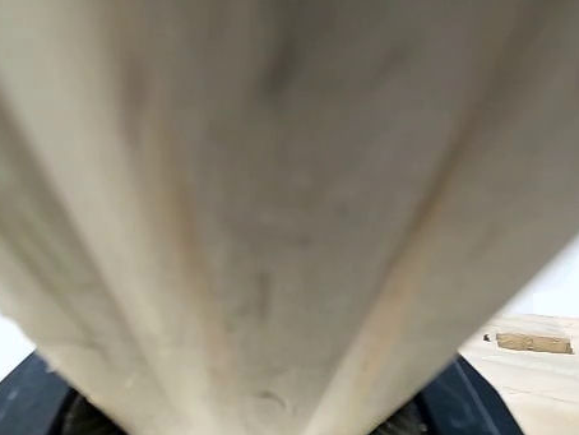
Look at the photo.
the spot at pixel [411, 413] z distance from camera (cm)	5.4
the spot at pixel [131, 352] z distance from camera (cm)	5.8
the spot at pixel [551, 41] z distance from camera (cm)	5.7
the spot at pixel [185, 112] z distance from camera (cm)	6.2
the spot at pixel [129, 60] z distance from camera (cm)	5.9
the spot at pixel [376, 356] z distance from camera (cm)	5.9
